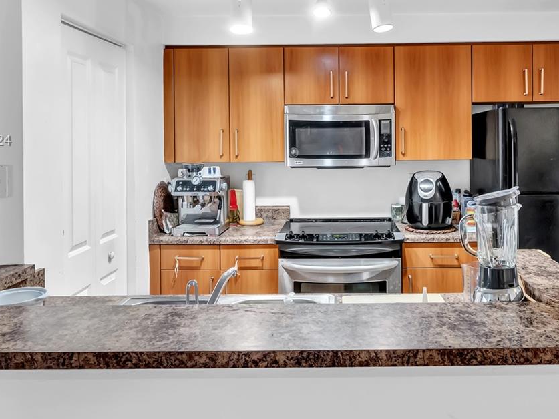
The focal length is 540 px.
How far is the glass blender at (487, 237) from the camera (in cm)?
144.7
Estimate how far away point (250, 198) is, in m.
3.713
